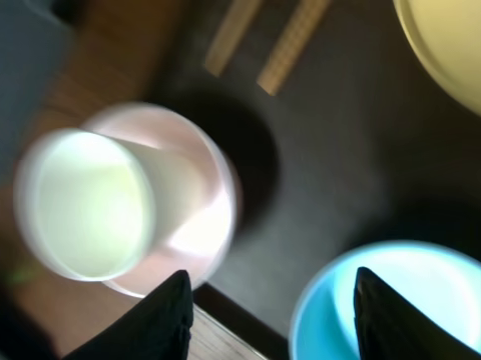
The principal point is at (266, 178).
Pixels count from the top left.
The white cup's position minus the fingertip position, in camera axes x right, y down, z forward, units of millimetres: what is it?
(-98, -32, 71)
